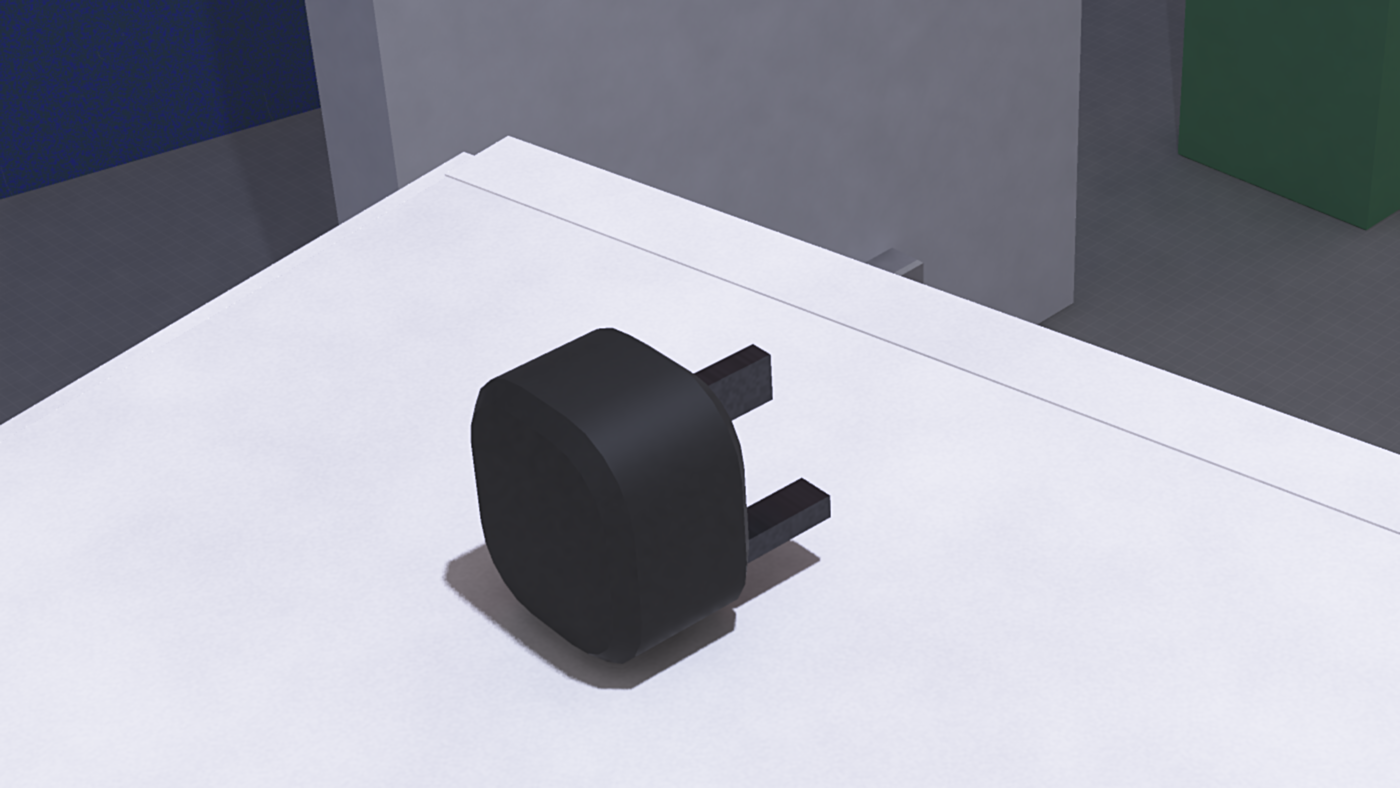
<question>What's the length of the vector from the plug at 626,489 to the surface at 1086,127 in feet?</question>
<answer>Approx. 9.8 feet.</answer>
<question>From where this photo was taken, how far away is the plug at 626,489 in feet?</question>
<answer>Approx. 1.2 feet.</answer>
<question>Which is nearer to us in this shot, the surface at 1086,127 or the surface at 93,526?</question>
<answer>The surface at 93,526.</answer>
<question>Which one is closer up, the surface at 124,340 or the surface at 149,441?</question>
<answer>The surface at 149,441.</answer>
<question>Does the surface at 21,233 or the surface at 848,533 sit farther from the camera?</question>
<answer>The surface at 21,233.</answer>
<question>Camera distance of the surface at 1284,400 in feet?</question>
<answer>Approx. 9.1 feet.</answer>
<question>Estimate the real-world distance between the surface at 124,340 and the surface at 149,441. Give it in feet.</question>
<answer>Approx. 8.6 feet.</answer>
